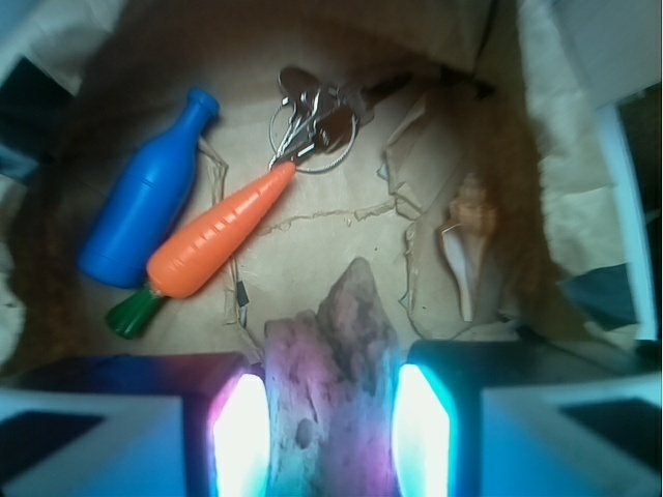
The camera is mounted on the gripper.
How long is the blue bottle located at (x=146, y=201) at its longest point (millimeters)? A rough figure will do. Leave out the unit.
111

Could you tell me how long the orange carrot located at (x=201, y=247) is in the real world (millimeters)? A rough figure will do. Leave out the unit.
95

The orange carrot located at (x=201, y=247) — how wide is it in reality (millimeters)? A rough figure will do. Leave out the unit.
24

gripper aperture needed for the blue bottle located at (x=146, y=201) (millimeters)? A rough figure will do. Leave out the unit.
33

